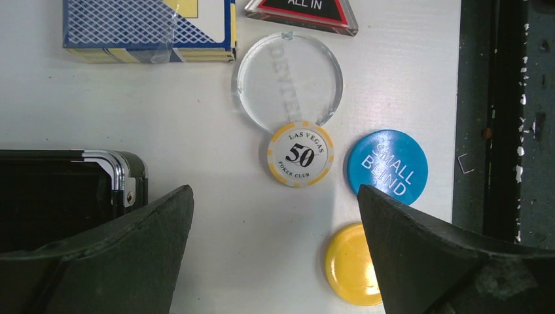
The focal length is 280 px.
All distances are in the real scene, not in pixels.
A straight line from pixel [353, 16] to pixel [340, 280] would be 16.2 centimeters long.
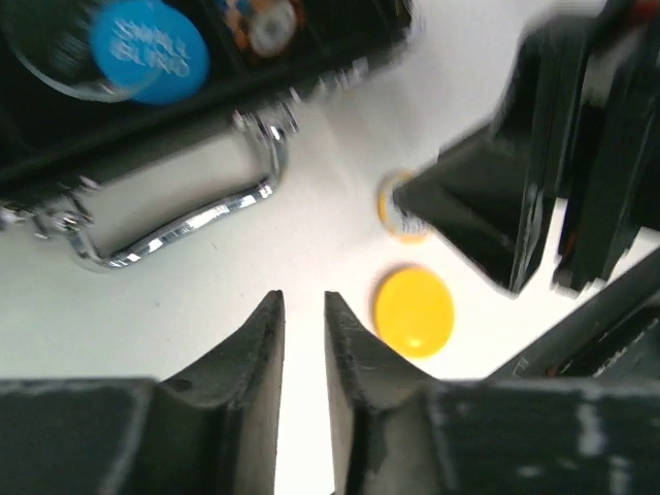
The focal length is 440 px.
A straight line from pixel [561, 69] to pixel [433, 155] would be 15.1 centimeters long.
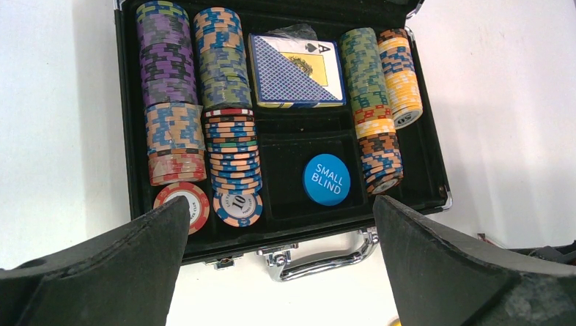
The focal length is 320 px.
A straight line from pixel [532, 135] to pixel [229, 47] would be 47.5 centimeters long.
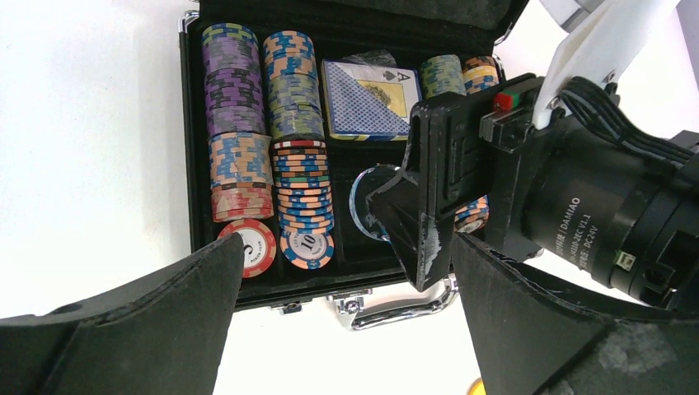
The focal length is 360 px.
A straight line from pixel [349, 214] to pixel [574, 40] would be 19.7 centimeters long.
